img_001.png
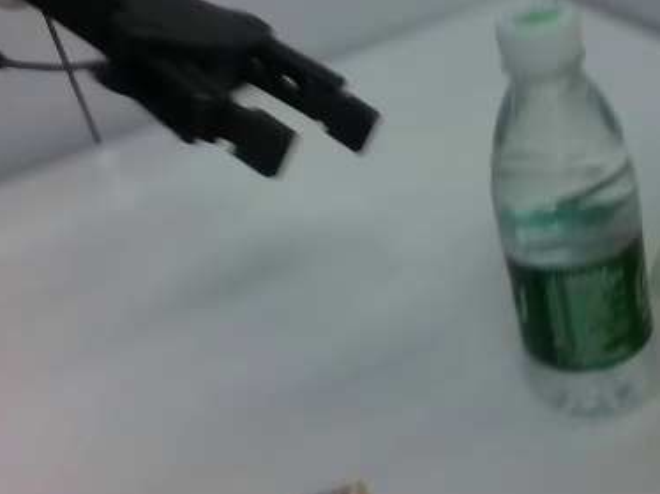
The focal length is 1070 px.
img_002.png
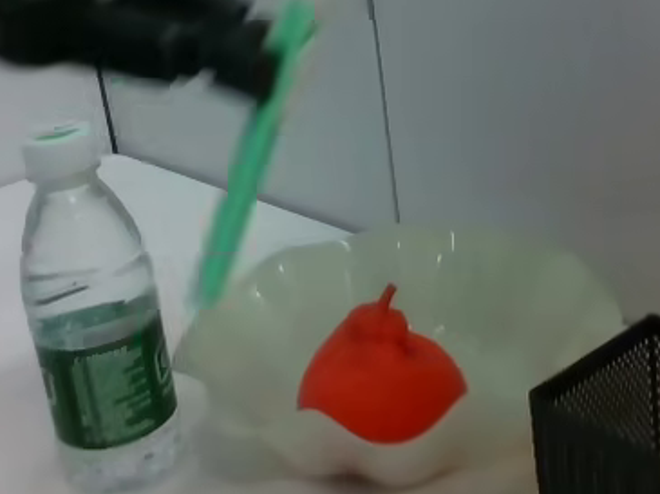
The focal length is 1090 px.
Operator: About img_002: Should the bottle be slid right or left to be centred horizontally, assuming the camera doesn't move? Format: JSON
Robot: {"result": "right"}
